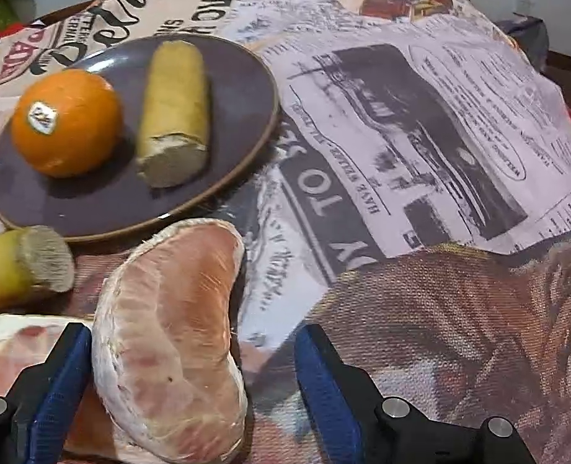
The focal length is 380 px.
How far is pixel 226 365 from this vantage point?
0.352 ft

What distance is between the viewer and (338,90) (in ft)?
0.764

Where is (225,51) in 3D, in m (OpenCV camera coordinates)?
(-0.037, -0.126, 0.246)

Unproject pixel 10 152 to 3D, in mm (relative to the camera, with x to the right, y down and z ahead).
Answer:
(-181, -56, 206)

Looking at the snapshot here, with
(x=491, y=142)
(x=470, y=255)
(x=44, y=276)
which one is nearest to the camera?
(x=44, y=276)

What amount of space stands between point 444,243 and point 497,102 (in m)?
0.158

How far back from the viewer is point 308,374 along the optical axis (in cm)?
10.1

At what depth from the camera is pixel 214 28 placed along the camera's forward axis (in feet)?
1.205

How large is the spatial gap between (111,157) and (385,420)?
202 millimetres

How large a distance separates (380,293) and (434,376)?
0.040 m

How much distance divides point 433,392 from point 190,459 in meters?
0.089

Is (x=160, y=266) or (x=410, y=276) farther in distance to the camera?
(x=410, y=276)

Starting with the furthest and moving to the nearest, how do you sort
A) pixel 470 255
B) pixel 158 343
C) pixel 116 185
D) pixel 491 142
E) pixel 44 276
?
pixel 491 142 → pixel 116 185 → pixel 470 255 → pixel 44 276 → pixel 158 343

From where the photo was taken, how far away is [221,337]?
11.2 cm

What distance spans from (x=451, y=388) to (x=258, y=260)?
9.6 centimetres

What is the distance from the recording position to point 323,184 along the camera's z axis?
0.603ft

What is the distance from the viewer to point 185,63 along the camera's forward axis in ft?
0.712

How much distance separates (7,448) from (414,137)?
22.6 centimetres

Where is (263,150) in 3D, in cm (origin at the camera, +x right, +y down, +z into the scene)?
(-1.1, -4.4, 20.3)

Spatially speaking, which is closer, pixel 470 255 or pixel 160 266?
pixel 160 266

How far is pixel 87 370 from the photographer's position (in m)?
0.092

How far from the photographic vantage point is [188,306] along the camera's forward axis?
0.359 feet
